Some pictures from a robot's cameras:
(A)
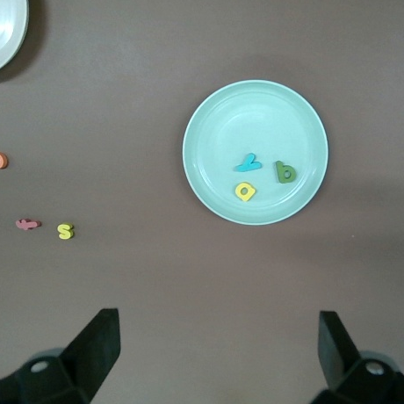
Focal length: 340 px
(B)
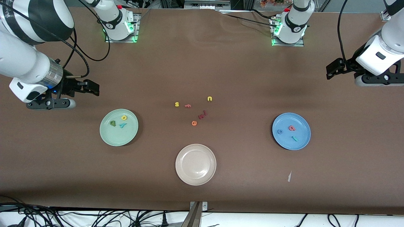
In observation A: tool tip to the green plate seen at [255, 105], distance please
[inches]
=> 14.0
